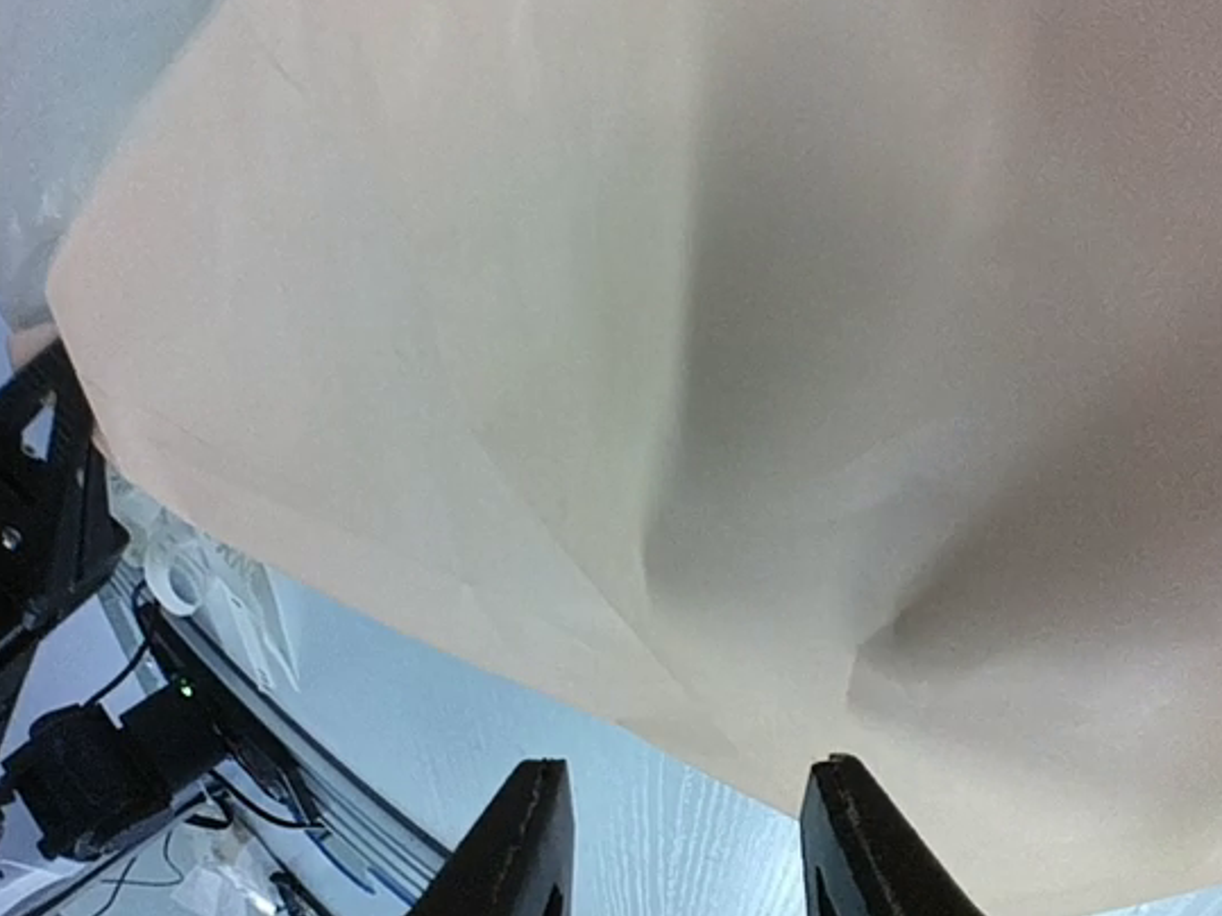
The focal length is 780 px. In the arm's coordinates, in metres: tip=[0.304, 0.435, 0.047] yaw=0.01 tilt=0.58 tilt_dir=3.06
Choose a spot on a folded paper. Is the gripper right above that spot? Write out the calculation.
Folded paper: pixel (724, 264)
Spot straight below the gripper: (857, 586)
Offset right in the image ≈ -0.027 m
Offset up in the image ≈ 0.054 m
Image right, in the arm's axes = (cos(yaw), sin(yaw)) = (cos(0.01), sin(0.01)) = (1.000, 0.010)
Image up, in the arm's axes = (-sin(yaw), cos(yaw)) = (-0.010, 1.000)
Move = offset right · image right + offset up · image up = -0.027 · (1.000, 0.010) + 0.054 · (-0.010, 1.000) = (-0.028, 0.054) m
Target = tip + move = (0.304, 0.435) + (-0.028, 0.054) = (0.276, 0.489) m
Distance to move = √((-0.028)² + 0.054²) = 0.061 m
Lined up (within 0.02 m)? 0.061 ≥ 0.02, so no
